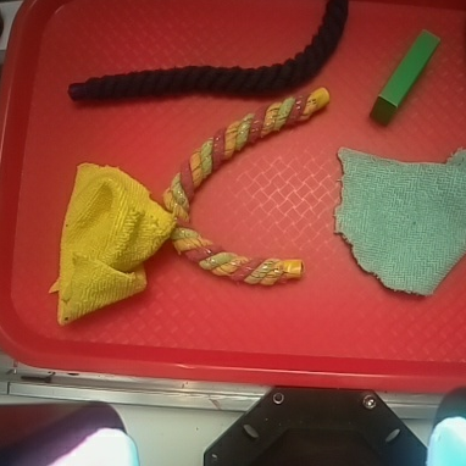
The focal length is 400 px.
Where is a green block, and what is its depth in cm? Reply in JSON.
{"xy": [405, 77], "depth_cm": 27.2}
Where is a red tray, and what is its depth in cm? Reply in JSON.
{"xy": [267, 343], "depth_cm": 28.2}
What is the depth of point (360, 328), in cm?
28.3
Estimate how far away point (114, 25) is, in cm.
29.5
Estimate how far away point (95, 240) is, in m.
0.266
